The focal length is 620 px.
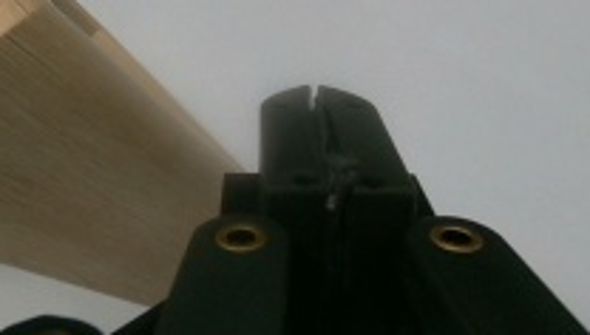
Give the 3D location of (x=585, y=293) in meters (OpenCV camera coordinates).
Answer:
(0.077, 0.033, 0.174)

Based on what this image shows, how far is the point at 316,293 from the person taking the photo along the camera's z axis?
0.263 ft

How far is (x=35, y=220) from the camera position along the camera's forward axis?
0.260 ft

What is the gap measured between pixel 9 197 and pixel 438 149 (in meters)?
0.15

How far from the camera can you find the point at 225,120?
0.21m

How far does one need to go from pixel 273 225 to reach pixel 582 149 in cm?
16.1

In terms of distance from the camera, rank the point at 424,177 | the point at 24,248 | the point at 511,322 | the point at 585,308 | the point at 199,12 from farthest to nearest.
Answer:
the point at 199,12 > the point at 424,177 > the point at 585,308 > the point at 24,248 > the point at 511,322

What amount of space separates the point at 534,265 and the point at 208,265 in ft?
0.45

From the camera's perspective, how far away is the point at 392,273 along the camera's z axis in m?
0.08

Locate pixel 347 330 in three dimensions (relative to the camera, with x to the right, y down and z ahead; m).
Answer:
(0.007, 0.021, 0.082)

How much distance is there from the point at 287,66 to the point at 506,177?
0.274 ft

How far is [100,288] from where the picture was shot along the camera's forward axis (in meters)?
0.10

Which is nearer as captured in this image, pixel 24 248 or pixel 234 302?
pixel 234 302

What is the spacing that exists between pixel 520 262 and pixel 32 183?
2.27 inches

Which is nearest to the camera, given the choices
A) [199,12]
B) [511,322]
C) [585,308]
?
[511,322]

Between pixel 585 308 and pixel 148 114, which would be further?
pixel 585 308

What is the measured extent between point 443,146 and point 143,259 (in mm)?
137

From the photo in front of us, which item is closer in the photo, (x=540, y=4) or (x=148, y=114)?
(x=148, y=114)

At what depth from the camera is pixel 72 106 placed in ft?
0.23

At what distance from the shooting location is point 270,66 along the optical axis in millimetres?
225

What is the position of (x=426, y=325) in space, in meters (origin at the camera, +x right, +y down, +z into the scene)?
(0.014, 0.017, 0.069)

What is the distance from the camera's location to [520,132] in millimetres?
207

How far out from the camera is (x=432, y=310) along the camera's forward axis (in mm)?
67
